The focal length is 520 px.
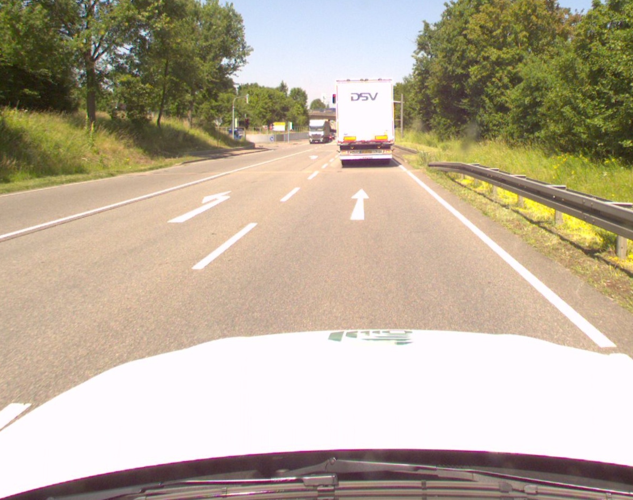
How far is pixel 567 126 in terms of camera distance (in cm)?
1577

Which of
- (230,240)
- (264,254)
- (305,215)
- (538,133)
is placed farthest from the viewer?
(538,133)

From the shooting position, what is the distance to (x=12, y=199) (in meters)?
13.5

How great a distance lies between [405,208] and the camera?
1038 centimetres

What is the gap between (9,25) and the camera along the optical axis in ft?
86.6

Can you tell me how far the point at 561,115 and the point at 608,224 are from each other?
13.1 metres

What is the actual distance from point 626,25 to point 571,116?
122 inches

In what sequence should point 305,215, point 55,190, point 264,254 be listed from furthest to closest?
point 55,190
point 305,215
point 264,254

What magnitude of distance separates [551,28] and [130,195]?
22.2 metres

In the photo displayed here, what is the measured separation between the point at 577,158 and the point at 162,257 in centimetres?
1322

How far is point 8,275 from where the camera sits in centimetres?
624

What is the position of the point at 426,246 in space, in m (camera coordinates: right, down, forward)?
(1.48, -0.06, 6.87)

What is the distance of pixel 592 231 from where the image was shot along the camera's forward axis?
6394 millimetres

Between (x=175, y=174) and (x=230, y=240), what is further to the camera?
(x=175, y=174)

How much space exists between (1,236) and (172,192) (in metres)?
6.04

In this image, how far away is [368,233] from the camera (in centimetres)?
792

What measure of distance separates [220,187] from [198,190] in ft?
2.66

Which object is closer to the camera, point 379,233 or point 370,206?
point 379,233

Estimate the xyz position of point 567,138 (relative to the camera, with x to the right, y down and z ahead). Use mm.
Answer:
(8212, -3479, 15873)

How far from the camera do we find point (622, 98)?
39.3 feet

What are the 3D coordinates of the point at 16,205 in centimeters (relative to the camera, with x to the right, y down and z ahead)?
(-662, -108, 1233)

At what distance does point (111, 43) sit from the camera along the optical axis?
2762 centimetres

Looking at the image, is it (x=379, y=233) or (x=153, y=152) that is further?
(x=153, y=152)
